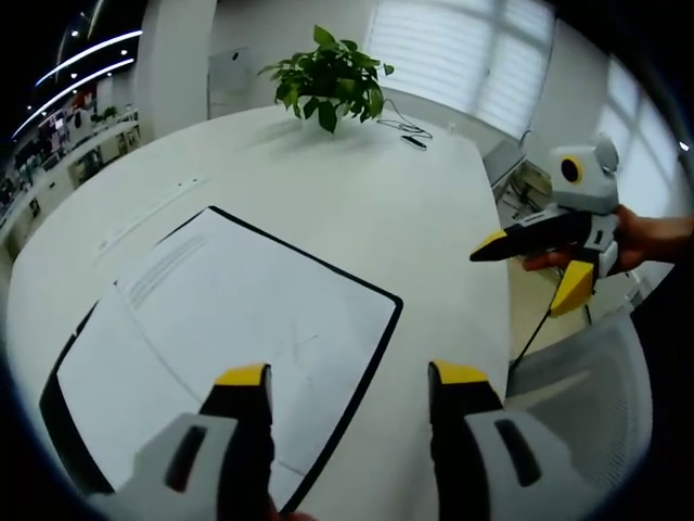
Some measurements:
farther target (the point at 155,267, the point at 283,191) - the point at 283,191
sensor-to-point at 161,221 distance - 27.1 centimetres
the point at 239,99 depth from viewpoint - 226.5 centimetres
spatial distance the point at 155,267 to the folder at 251,315 - 15.2 centimetres
range offset the folder at 251,315 behind the point at 283,368 - 2.8 centimetres
the point at 492,239 z-depth - 19.9 centimetres
